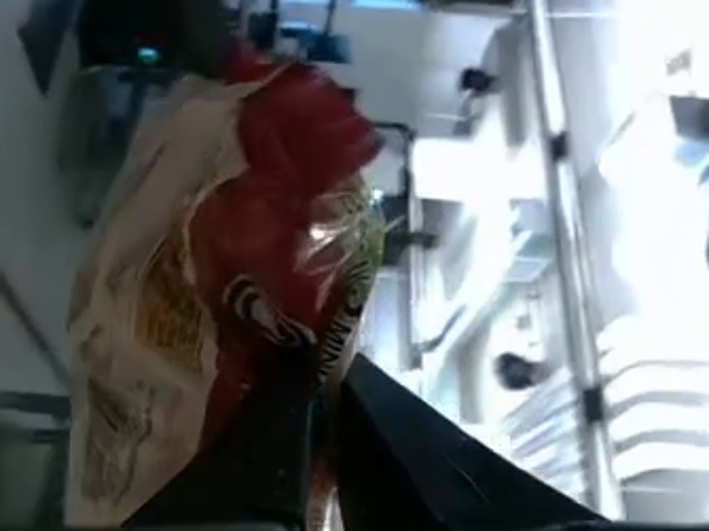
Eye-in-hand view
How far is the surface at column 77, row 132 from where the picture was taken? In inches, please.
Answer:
139.5 inches
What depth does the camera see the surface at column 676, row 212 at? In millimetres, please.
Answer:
2826 millimetres
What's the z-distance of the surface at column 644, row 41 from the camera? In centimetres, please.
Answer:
340.9 centimetres
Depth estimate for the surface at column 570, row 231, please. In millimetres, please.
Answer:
3385 millimetres
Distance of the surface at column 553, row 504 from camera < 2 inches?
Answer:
no
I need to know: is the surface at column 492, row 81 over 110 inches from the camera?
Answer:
yes
